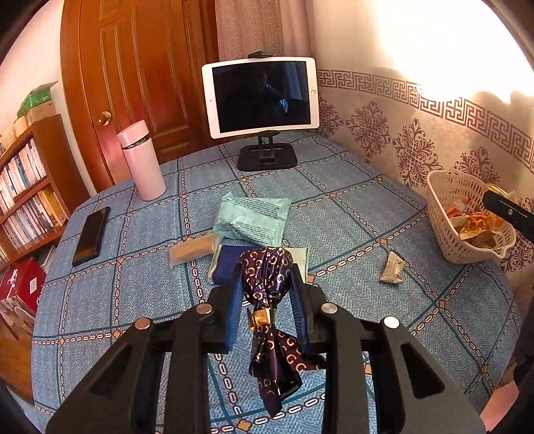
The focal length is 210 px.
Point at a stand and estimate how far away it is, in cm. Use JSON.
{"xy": [267, 159], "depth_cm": 44.6}
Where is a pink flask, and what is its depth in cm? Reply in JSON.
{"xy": [142, 160], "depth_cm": 33.9}
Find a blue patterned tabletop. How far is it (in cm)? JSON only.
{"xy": [134, 234], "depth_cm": 31.1}
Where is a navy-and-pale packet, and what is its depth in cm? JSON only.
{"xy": [227, 264], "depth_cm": 23.9}
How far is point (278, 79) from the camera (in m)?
0.354
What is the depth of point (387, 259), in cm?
23.5
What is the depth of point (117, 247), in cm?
29.2
